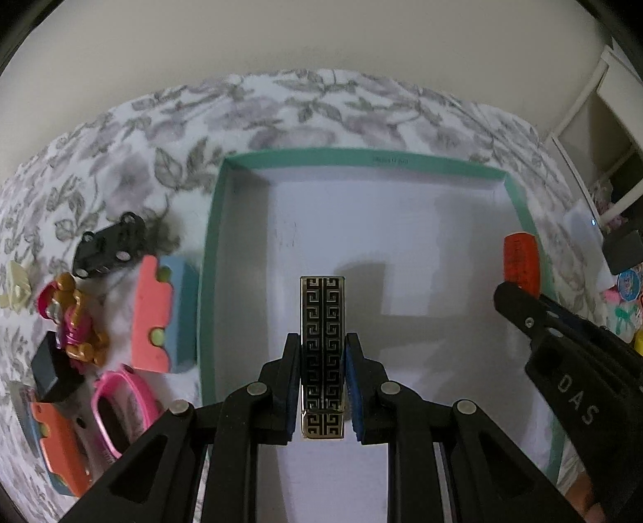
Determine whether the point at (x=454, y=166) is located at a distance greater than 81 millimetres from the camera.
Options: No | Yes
Yes
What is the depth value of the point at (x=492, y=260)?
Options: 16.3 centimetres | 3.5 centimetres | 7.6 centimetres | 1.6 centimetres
16.3 centimetres
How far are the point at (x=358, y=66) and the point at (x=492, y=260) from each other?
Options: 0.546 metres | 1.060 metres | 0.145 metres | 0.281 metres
0.281 metres
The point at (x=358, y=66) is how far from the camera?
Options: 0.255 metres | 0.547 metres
0.255 metres
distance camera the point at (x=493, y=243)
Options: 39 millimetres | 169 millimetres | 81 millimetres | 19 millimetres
169 millimetres
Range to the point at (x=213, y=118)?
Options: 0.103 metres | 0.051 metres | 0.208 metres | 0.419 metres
0.208 metres
